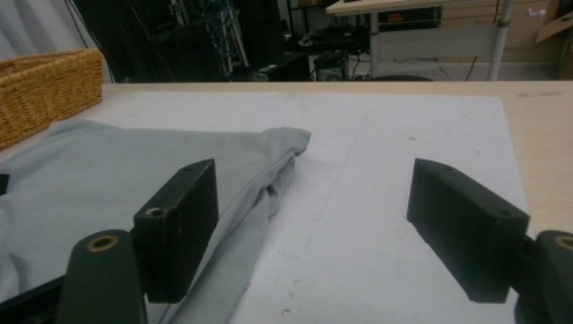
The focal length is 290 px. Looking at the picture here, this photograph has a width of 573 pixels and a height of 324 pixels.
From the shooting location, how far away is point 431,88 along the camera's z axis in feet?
1.27

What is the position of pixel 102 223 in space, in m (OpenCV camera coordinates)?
(-0.142, 0.048, 0.224)

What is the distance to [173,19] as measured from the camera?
7.260 ft

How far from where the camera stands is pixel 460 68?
1759 mm

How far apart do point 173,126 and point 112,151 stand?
8.9cm

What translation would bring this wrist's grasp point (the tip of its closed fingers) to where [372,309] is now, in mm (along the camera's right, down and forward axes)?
(34, 68, 34)

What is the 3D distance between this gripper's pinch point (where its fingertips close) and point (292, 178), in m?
0.13

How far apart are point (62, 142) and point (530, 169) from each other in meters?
0.46

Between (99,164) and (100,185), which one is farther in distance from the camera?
(99,164)

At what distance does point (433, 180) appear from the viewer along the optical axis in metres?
0.09

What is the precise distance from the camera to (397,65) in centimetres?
181.5

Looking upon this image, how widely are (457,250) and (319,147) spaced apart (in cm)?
20.5

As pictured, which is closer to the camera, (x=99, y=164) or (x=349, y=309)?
(x=349, y=309)

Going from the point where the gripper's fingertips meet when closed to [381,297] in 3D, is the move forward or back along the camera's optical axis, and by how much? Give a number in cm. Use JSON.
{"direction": "forward", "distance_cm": 3.9}

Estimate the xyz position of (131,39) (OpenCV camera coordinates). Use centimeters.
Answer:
(-68.9, -54.3, 130.3)

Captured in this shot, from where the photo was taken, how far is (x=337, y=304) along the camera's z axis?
0.15 metres

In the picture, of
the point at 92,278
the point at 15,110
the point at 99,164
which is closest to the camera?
the point at 92,278

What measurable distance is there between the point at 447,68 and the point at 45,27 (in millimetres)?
2268

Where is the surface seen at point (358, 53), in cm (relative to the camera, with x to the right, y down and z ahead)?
(62.4, -92.8, 251.7)

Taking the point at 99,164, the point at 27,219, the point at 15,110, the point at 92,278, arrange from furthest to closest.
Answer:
the point at 15,110 → the point at 99,164 → the point at 27,219 → the point at 92,278

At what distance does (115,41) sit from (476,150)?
1.52 m

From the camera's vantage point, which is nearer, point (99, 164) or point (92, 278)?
point (92, 278)

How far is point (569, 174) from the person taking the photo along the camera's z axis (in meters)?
0.22

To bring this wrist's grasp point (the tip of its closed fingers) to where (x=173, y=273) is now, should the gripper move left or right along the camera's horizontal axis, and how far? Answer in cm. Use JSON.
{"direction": "left", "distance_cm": 3.5}

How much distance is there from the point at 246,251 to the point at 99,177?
18.3cm

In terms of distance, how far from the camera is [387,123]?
0.969ft

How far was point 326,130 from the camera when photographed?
1.003 feet
